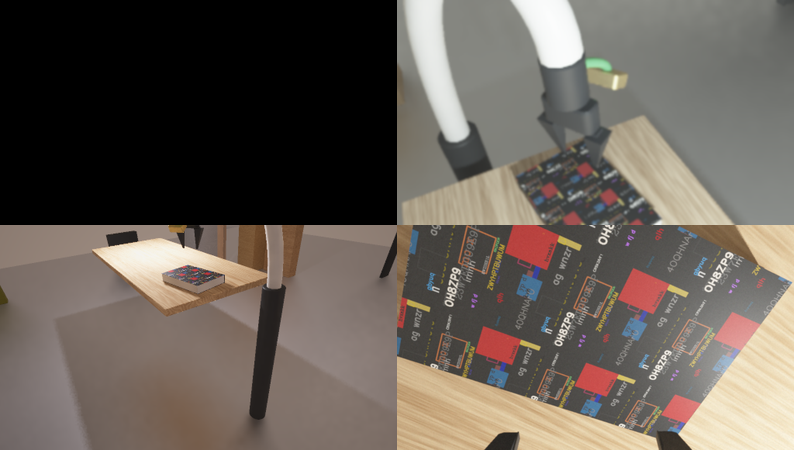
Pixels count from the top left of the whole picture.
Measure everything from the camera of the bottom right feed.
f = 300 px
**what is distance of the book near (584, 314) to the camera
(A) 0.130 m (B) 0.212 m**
B

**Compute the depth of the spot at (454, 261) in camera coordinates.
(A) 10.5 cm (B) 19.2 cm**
B

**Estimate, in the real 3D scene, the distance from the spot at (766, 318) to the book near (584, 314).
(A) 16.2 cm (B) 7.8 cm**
A

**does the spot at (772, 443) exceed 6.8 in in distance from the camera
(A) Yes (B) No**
A

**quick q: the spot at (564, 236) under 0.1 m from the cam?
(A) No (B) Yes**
A

